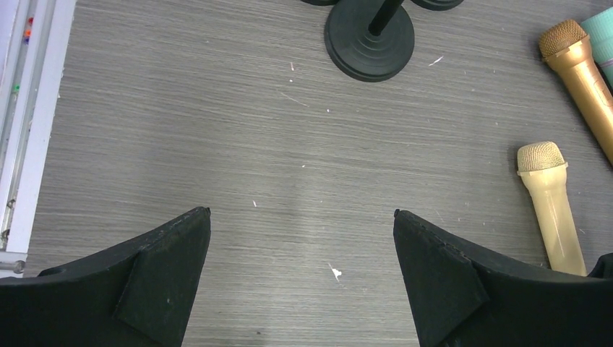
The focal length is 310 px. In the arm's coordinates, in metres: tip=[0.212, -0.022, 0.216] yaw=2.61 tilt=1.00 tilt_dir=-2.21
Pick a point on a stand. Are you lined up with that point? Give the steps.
Stand: at (369, 34)
Spot straight below the gripper: (275, 212)
Error right in the picture ≈ 0.106 m
Error up in the picture ≈ 0.208 m
Picture right, in the arm's axes = (cos(yaw), sin(yaw)) = (cos(2.61), sin(2.61)) = (-0.862, 0.507)
Picture up, in the arm's axes = (-sin(yaw), cos(yaw)) = (-0.507, -0.862)
Move = error right * picture right + error up * picture up = 0.106 * (-0.862, 0.507) + 0.208 * (-0.507, -0.862) = (-0.197, -0.126) m
Target = tip + move = (0.212, -0.022) + (-0.197, -0.126) = (0.015, -0.148) m
Length of the move = sqrt((-0.197)^2 + (-0.126)^2) = 0.234 m
Lined up (within 0.02 m)? 0.234 >= 0.02, so no
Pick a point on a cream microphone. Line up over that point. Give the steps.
Cream microphone: at (541, 164)
Spot straight below the gripper: (275, 212)
Error right in the picture ≈ 0.312 m
Error up in the picture ≈ 0.055 m
Picture right, in the arm's axes = (cos(yaw), sin(yaw)) = (cos(2.61), sin(2.61)) = (-0.862, 0.507)
Picture up, in the arm's axes = (-sin(yaw), cos(yaw)) = (-0.507, -0.862)
Move = error right * picture right + error up * picture up = 0.312 * (-0.862, 0.507) + 0.055 * (-0.507, -0.862) = (-0.297, 0.111) m
Target = tip + move = (0.212, -0.022) + (-0.297, 0.111) = (-0.085, 0.089) m
Length of the move = sqrt((-0.297)^2 + 0.111^2) = 0.317 m
Lined up before moving (within 0.02 m)? 0.317 >= 0.02, so no
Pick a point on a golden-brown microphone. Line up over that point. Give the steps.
Golden-brown microphone: at (564, 46)
Spot straight below the gripper: (275, 212)
Error right in the picture ≈ 0.352 m
Error up in the picture ≈ 0.201 m
Picture right, in the arm's axes = (cos(yaw), sin(yaw)) = (cos(2.61), sin(2.61)) = (-0.862, 0.507)
Picture up, in the arm's axes = (-sin(yaw), cos(yaw)) = (-0.507, -0.862)
Move = error right * picture right + error up * picture up = 0.352 * (-0.862, 0.507) + 0.201 * (-0.507, -0.862) = (-0.405, 0.005) m
Target = tip + move = (0.212, -0.022) + (-0.405, 0.005) = (-0.193, -0.017) m
Length of the move = sqrt((-0.405)^2 + 0.005^2) = 0.405 m
Lined up before moving (within 0.02 m)? 0.405 >= 0.02, so no
